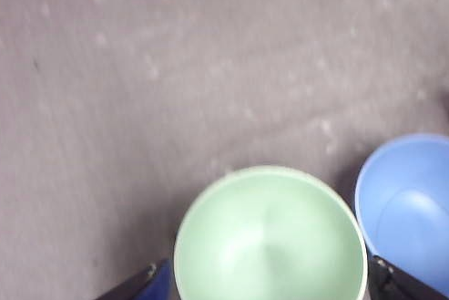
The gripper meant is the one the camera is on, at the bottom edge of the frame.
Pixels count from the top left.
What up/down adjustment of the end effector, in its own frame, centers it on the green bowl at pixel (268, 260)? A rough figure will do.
It's 13 centimeters down.
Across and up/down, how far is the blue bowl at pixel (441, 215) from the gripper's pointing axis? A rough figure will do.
Move 17 centimeters right and 10 centimeters down.
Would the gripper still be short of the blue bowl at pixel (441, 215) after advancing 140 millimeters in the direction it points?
Yes.
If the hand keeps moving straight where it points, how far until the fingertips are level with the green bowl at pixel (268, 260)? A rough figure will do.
24 centimeters forward.
